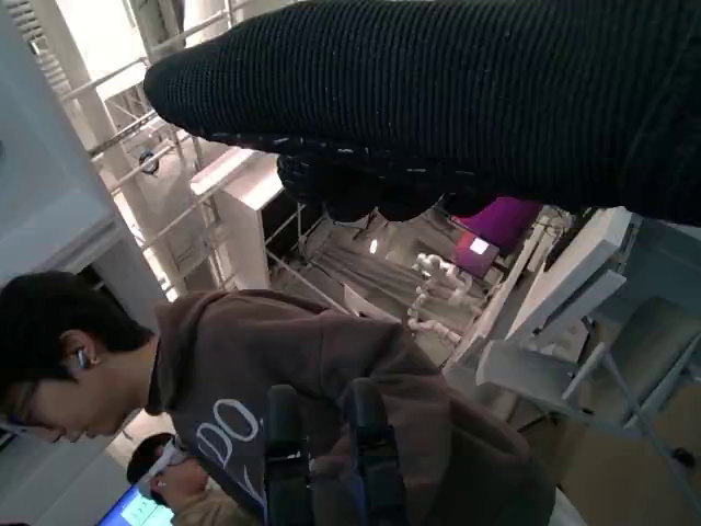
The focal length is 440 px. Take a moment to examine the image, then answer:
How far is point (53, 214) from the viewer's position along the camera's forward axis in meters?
1.850

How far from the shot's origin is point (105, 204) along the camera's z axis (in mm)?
1905

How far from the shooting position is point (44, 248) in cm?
178.0

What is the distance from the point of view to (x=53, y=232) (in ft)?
5.955

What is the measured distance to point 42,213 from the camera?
184.6cm

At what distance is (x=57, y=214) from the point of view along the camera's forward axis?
72.96 inches
